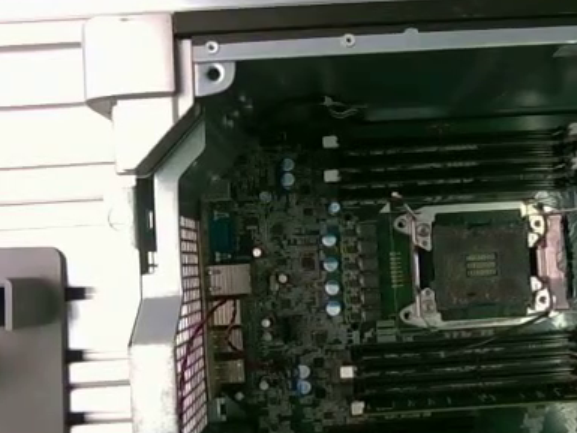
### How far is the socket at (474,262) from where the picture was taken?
352 mm

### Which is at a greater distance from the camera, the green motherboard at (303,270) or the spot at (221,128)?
The green motherboard at (303,270)

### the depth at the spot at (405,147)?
362 mm

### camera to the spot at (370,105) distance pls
339 mm

